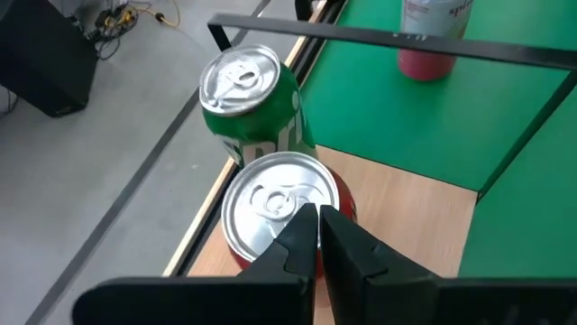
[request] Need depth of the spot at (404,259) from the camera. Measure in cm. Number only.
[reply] 6.5
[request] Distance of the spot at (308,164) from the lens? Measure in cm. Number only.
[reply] 12.8
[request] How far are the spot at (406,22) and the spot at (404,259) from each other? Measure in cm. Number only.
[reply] 30.2
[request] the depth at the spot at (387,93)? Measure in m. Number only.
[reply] 0.350
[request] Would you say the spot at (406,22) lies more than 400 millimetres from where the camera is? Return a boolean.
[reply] False
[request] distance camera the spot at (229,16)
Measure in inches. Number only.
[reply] 7.5
